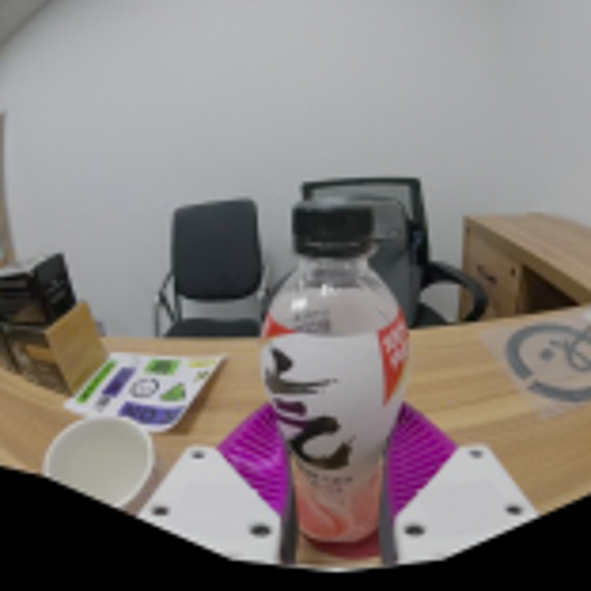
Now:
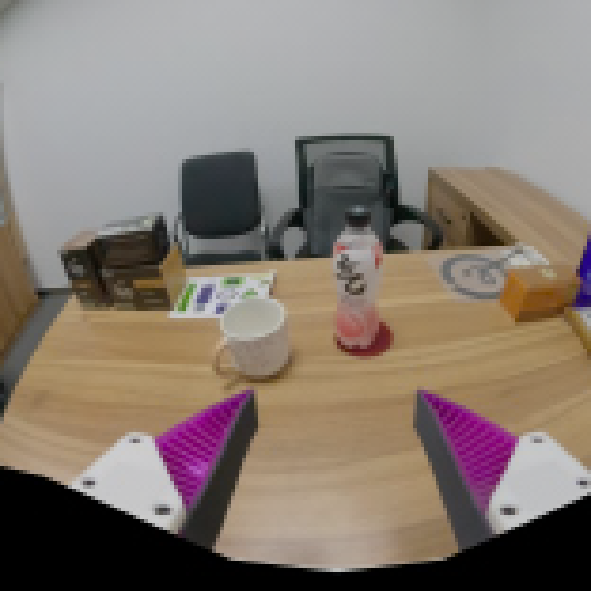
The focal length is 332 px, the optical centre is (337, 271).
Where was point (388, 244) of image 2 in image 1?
[416, 314]
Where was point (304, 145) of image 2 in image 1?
[313, 191]
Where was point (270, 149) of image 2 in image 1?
[277, 200]
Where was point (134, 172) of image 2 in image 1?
[128, 221]
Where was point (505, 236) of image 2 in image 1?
[579, 293]
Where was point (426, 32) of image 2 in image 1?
[449, 59]
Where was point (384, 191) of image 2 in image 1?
[411, 244]
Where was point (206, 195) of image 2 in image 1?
[198, 250]
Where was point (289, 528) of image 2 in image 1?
out of view
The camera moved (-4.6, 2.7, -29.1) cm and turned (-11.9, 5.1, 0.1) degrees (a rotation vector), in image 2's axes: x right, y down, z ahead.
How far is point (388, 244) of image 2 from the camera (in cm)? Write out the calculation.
In image 1: (416, 314)
Lens distortion: small
With the camera's turn undone = (416, 314) rotated by (11.9, -5.1, -0.1) degrees = (385, 244)
Disparity in x = 385 - 388 = -3 px, too small to triangulate
Estimated depth ~ 134.6 cm
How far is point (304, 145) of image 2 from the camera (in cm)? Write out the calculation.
In image 1: (313, 191)
Lens distortion: too large to triangulate
Estimated depth ~ 132.5 cm
